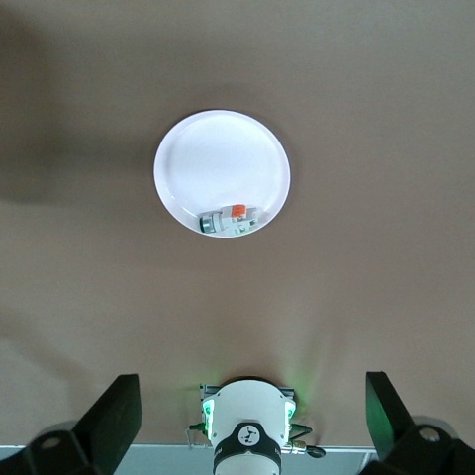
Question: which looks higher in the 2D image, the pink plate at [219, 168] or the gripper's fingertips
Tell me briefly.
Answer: The pink plate at [219, 168] is higher in the 2D image.

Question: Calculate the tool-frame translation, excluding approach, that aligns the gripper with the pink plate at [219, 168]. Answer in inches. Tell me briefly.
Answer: Go 3 in left and 4 in up.

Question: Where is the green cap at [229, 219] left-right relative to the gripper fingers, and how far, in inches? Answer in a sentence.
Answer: In the left-right direction, the green cap at [229, 219] is displaced from the claw by 2 in left.

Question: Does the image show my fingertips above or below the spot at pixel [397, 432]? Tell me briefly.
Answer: The fingertips appear above the spot at pixel [397, 432] in the image.

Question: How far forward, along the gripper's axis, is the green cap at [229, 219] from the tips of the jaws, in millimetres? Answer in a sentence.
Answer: The gripper's remaining advance to be level with the green cap at [229, 219] is 383 mm.

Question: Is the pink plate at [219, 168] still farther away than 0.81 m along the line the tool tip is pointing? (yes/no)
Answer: No

